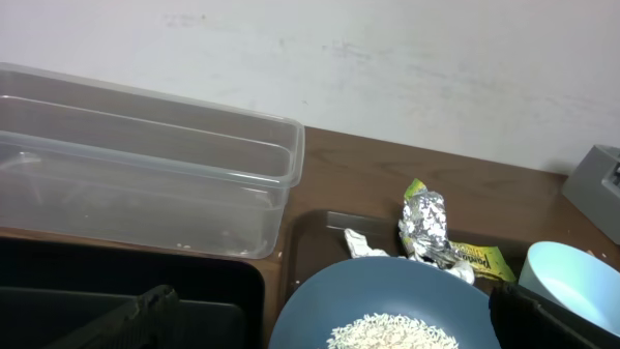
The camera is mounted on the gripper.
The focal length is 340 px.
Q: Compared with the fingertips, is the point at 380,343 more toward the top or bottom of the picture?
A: Bottom
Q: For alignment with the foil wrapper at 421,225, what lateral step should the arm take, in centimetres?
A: Right 9.5 cm
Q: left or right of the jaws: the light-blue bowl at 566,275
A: Right
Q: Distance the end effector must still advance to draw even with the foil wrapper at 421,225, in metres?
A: 0.237 m
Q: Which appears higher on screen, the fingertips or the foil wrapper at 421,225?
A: The foil wrapper at 421,225
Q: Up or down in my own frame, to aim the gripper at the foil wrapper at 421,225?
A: Down
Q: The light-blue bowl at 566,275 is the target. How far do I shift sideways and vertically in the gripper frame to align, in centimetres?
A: Right 25.5 cm, down 18.0 cm
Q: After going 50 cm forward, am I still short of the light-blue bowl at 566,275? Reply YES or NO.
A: NO
